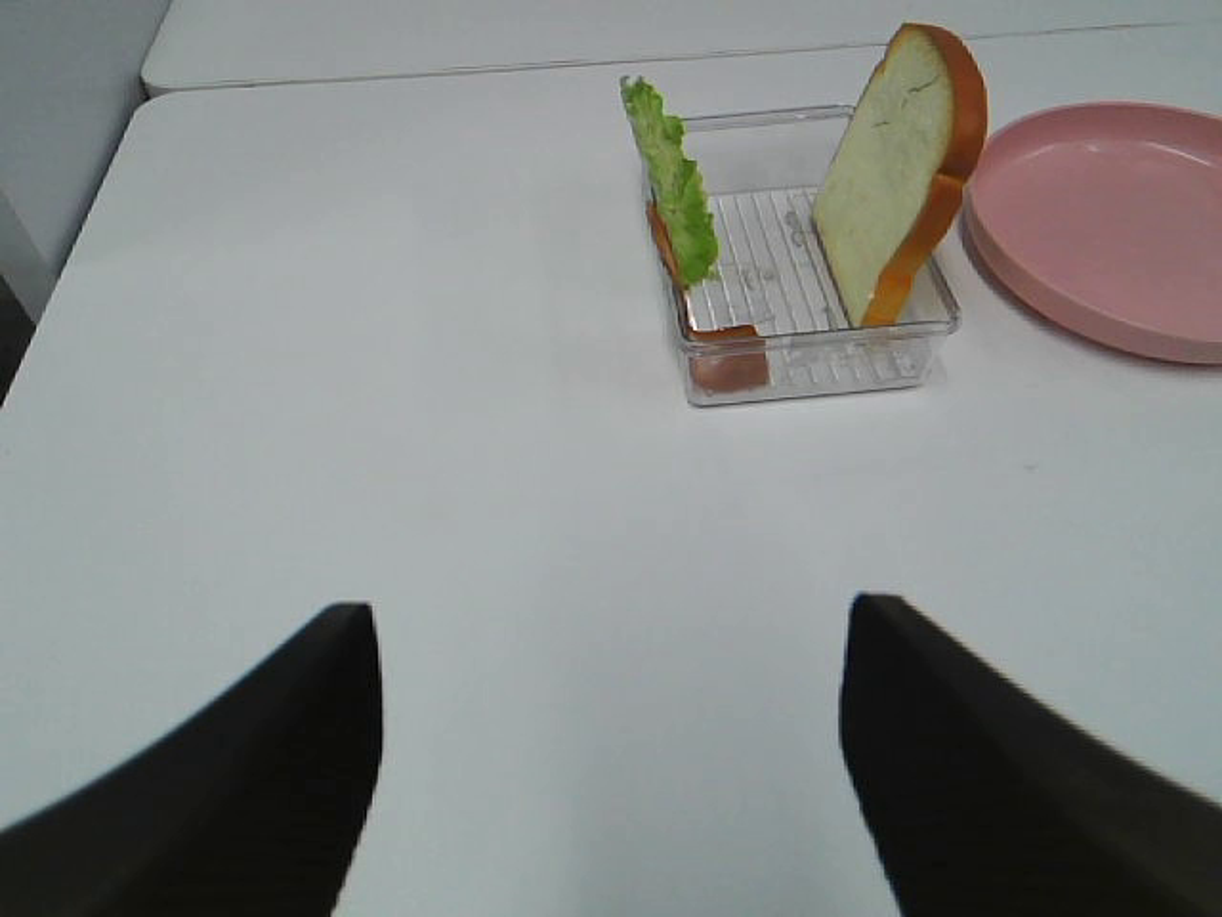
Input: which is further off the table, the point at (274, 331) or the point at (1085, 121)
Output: point at (1085, 121)
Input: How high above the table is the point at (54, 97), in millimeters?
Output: 55
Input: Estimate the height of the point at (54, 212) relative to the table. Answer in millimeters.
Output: 16
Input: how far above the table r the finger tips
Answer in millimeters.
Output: 246
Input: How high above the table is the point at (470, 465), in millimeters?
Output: 0
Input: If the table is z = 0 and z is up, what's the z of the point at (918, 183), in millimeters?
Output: 91
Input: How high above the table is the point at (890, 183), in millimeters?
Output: 75
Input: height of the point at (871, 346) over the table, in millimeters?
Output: 36
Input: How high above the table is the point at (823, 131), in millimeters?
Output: 38
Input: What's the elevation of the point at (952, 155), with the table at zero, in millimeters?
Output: 111
